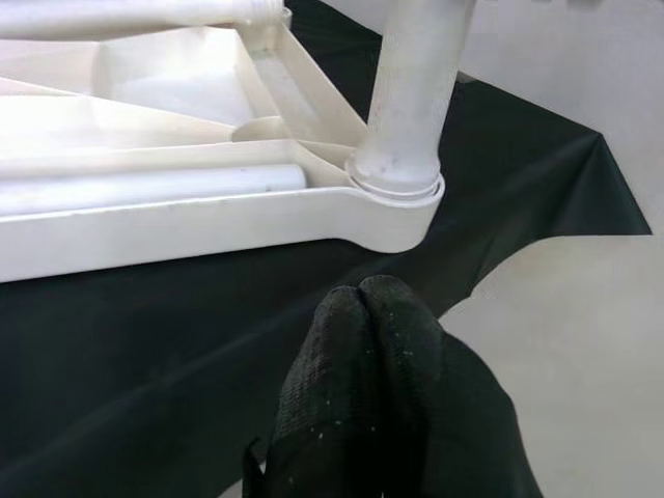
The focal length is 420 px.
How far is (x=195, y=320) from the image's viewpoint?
22.8 cm

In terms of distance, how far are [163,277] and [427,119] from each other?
171 millimetres

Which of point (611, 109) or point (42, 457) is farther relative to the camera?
point (611, 109)

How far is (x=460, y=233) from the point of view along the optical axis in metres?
0.32

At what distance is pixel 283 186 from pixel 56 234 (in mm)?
124

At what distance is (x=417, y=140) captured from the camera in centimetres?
23.5

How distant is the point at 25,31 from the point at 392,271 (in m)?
0.33

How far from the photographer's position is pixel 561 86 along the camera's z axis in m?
0.47

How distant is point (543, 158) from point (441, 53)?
0.24m

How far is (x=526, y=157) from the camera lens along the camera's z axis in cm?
40.1

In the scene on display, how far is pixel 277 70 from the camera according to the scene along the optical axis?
1.432 ft

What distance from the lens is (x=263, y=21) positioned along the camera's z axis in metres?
0.41

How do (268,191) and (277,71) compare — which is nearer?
(268,191)

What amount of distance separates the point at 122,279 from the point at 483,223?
26.5 centimetres

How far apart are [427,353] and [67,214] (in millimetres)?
206

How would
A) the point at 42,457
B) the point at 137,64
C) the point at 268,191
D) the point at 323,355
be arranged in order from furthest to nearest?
the point at 137,64 → the point at 268,191 → the point at 42,457 → the point at 323,355

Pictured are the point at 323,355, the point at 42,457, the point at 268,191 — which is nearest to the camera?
the point at 323,355

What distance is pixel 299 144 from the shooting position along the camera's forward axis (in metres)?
0.28

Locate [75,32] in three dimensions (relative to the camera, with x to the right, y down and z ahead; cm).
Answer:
(-21.1, -17.5, 34.0)

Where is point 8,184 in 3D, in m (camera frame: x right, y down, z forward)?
(-0.175, -0.035, 0.225)

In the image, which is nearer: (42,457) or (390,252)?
(42,457)

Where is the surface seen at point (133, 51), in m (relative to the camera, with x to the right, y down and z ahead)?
(-0.178, -0.174, 0.369)

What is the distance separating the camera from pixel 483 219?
34.2 cm
